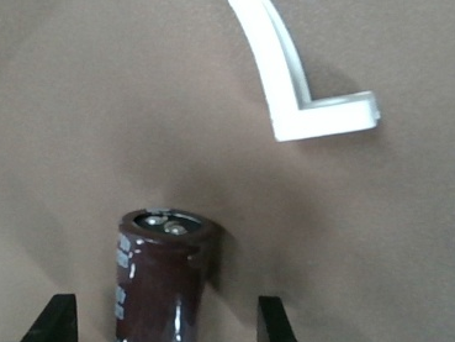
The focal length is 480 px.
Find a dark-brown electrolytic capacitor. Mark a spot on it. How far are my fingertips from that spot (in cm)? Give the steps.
Where the fingertips would meet: pixel (165, 334), depth ≈ 16.4 cm
Dark-brown electrolytic capacitor: pixel (164, 247), depth ≈ 13.9 cm
Forward = object depth - fingertip depth = 13.9 - 16.4 = -2.5 cm
Right of the fingertips ≈ 0.1 cm
Down from the fingertips ≈ -3.5 cm
Straight-line distance = √(forward² + right² + down²) = √((-2.5)² + 0.1² + (-3.5)²) = 4.3 cm
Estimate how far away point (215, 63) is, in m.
0.153
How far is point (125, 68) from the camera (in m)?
0.161
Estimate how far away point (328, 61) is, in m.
0.144
